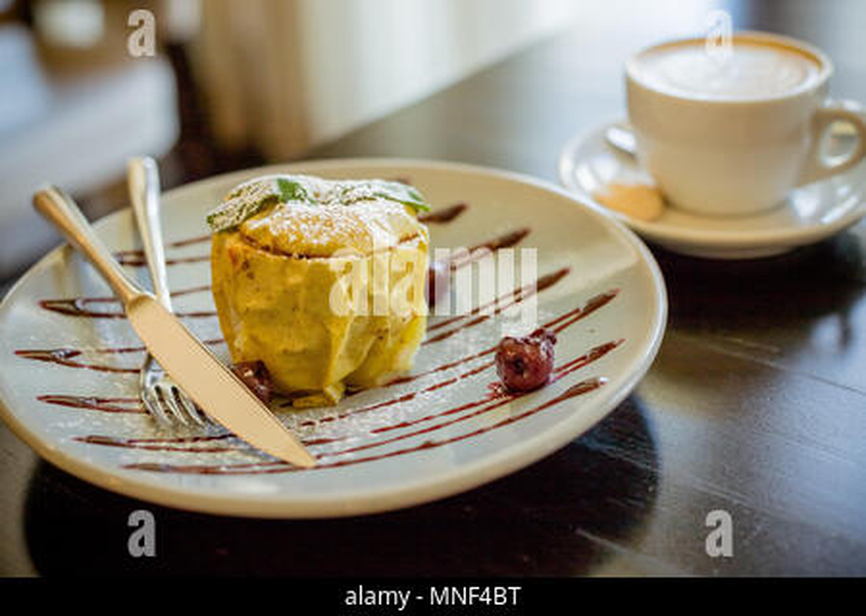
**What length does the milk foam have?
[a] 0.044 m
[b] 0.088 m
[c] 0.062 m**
[b] 0.088 m

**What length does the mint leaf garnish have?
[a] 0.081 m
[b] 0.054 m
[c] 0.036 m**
[a] 0.081 m

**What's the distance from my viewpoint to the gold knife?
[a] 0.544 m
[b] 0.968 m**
[a] 0.544 m

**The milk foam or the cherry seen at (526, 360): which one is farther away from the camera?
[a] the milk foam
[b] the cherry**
[a] the milk foam

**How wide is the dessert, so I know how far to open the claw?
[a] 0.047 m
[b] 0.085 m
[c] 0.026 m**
[b] 0.085 m

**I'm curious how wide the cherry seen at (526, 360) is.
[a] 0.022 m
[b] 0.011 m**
[a] 0.022 m

